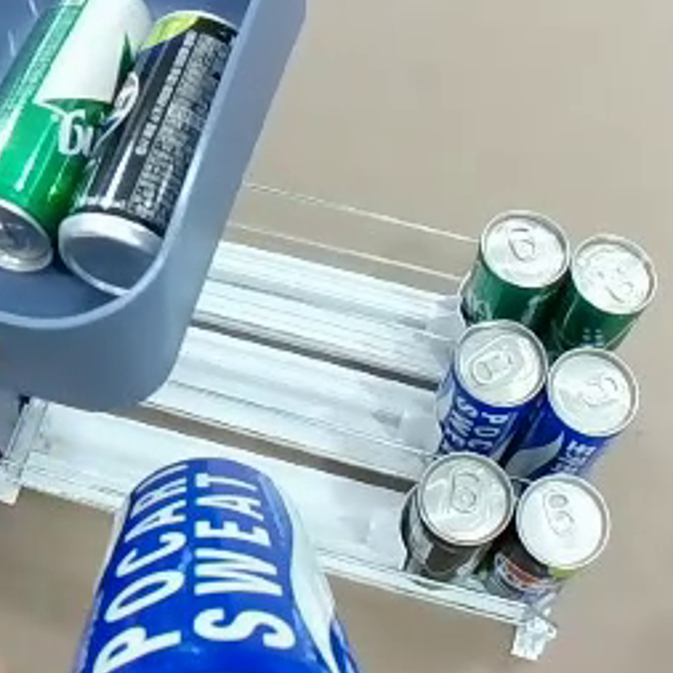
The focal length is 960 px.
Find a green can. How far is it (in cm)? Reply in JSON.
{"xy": [514, 283], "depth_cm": 51.7}
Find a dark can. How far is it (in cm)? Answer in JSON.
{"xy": [134, 182], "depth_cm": 36.2}
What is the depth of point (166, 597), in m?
0.136
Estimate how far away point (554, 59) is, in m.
0.741
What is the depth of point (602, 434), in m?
0.483
